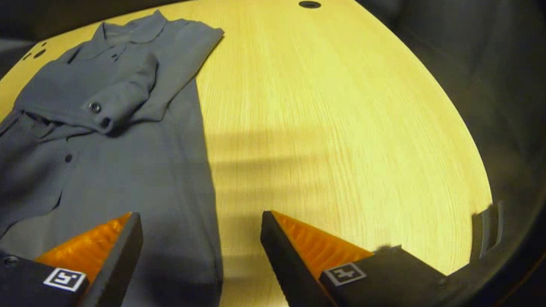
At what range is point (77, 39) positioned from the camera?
0.452 meters

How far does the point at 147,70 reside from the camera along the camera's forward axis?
0.268 metres

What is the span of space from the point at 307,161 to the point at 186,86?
0.653 ft

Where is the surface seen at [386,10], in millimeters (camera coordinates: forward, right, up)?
(550, 386, 434)

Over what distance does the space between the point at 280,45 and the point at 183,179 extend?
0.295 metres

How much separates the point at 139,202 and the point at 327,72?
307 millimetres

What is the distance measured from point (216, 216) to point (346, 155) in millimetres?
149

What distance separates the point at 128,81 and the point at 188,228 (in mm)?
216

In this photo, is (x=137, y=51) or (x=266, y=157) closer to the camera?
(x=266, y=157)

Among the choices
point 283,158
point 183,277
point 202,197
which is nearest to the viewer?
point 183,277

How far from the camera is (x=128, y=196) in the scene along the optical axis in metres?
0.219

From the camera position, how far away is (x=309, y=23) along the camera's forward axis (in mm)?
418

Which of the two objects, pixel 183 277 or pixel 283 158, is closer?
pixel 183 277

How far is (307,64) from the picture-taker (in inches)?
13.45

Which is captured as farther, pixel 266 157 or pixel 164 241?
pixel 266 157

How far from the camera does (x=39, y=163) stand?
0.233 m

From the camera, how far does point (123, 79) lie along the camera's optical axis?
0.252m

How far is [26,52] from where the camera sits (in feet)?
1.542

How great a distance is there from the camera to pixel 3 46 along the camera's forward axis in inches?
14.28

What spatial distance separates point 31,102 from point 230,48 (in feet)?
1.195

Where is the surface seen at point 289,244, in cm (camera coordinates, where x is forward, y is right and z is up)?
(11.7, 1.2, -5.2)

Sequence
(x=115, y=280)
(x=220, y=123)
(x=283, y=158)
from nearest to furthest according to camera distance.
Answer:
(x=115, y=280)
(x=283, y=158)
(x=220, y=123)

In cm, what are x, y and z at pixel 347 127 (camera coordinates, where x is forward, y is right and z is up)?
(27.6, 8.9, 3.0)
